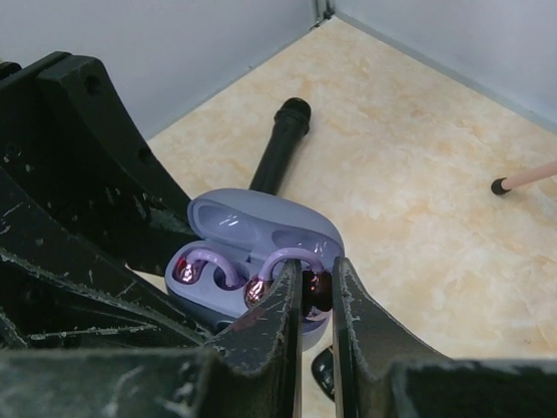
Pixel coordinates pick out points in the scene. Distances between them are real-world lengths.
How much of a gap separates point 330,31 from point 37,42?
430mm

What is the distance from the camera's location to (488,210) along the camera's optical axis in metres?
0.497

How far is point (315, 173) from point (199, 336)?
1.414 feet

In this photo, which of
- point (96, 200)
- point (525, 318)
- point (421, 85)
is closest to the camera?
point (96, 200)

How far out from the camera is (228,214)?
16.3cm

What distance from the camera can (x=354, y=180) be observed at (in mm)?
557

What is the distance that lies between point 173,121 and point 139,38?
134mm

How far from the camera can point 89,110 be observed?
16.3 centimetres

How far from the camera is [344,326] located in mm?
88

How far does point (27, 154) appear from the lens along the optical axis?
0.526ft

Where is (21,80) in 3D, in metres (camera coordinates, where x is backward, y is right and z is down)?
(-0.154, -0.084, -0.043)

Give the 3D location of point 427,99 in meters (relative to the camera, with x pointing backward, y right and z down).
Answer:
(-0.612, 0.218, -0.160)

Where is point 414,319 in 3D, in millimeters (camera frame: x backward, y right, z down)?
(-445, 144, 117)

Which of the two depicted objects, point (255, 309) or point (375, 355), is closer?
point (375, 355)

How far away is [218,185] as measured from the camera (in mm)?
593

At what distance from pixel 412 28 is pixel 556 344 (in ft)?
1.667

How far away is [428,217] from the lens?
0.507 m

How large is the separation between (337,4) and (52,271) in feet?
2.505

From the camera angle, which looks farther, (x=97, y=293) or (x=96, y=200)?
(x=96, y=200)

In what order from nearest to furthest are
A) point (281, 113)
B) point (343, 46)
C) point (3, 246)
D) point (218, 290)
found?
point (3, 246) < point (218, 290) < point (281, 113) < point (343, 46)

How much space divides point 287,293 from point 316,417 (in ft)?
1.167

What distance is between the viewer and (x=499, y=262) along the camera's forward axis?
459 mm
